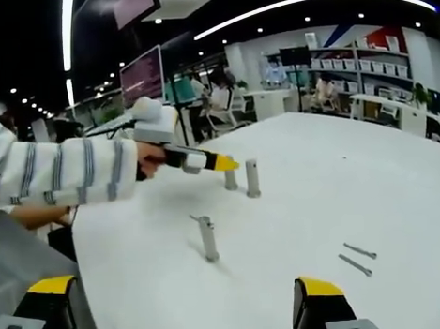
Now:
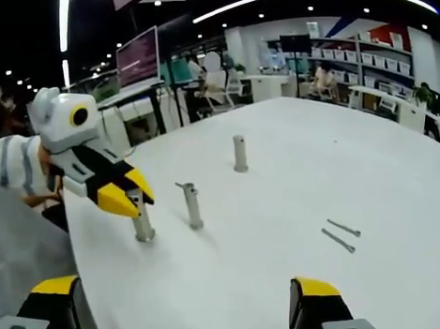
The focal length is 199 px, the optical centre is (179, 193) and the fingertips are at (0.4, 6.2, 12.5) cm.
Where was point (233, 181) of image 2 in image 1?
[245, 207]
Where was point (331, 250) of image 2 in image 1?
[348, 274]
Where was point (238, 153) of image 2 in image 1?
[251, 178]
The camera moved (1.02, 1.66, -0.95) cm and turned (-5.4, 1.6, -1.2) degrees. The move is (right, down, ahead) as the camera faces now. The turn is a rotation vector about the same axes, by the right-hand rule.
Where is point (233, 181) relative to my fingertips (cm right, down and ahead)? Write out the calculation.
Same point in image 1: (245, 207)
Lens distortion: small
Corrected for the turn = (245, 207) rotated by (5.4, -1.6, 1.2) degrees = (239, 189)
Parallax in y = 189 − 181 = 8 px, too small to triangulate
Depth ≈ 32.5 cm
Right of the camera ≈ 9.0 cm
Down from the camera ≈ -2.1 cm
From the fingertips = (right, down, depth) − fingertips = (9.0, -2.1, 32.5) − (0.4, 6.2, 12.5) = (8.6, -8.3, 20.0) cm
Between the fingers? no
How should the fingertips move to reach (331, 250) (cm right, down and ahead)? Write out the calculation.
Same point in image 1: (348, 274)
Lens distortion: too large to triangulate
Depth ≈ 16.7 cm
Right of the camera ≈ 16.8 cm
Down from the camera ≈ 6.3 cm
From the fingertips = (right, down, depth) − fingertips = (16.8, 6.3, 16.7) − (0.4, 6.2, 12.5) = (16.4, 0.1, 4.2) cm
Between the fingers? no
